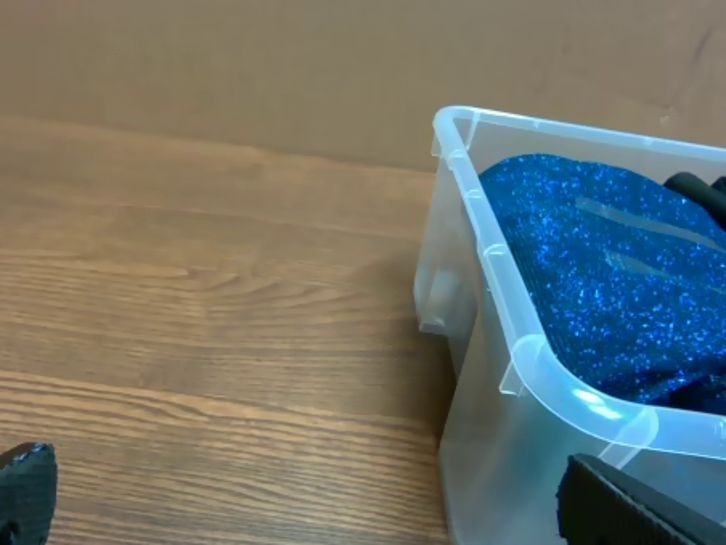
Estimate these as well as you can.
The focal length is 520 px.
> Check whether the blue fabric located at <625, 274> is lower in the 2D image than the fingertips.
no
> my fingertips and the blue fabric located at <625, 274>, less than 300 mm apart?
yes
